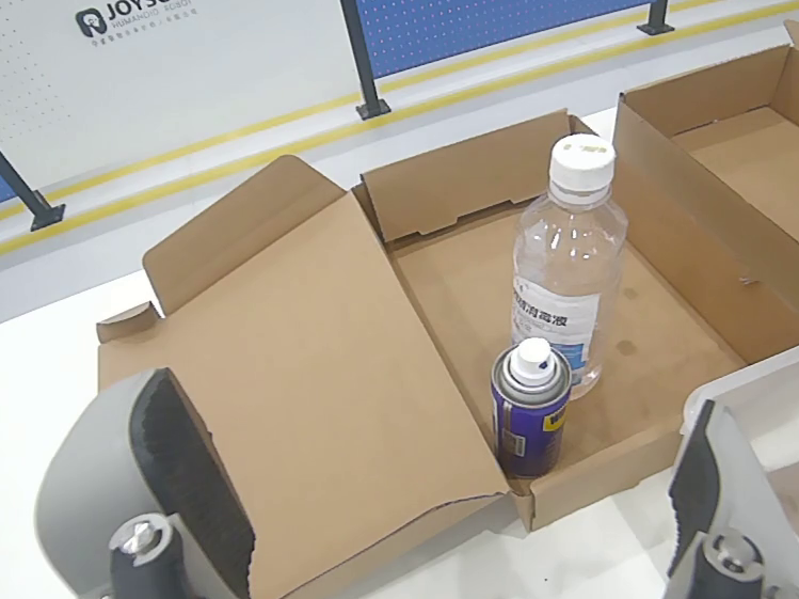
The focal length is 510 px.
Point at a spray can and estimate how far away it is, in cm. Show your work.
Location: (530, 379)
Edges: (493, 407), (564, 407)
Span in the image = 564 - 493 = 71 px
True span: about 3.9 cm
Depth = focal length * true span / span in the image = 510 * 3.9 / 71 = 28.0 cm
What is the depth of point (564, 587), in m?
0.303
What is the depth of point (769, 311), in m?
0.338
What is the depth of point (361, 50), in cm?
209.5
